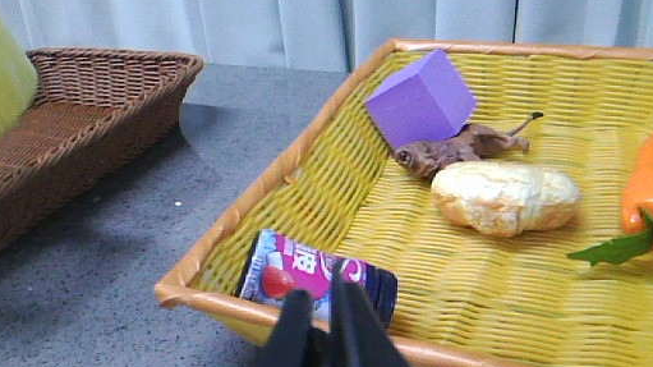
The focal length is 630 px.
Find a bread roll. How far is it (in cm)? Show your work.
Position in the image: (501, 197)
Opposite edges: (433, 198), (579, 198)
Size in pixels = 579 − 433 = 146 px
Actual size ≈ 9.3 cm
Distance from the camera = focal length × actual size / size in pixels = 630 × 9.3 / 146 = 40.1 cm
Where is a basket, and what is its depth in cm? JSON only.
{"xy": [520, 331], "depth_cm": 35.3}
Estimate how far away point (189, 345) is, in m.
0.373
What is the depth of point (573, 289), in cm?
38.2
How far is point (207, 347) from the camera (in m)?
0.371
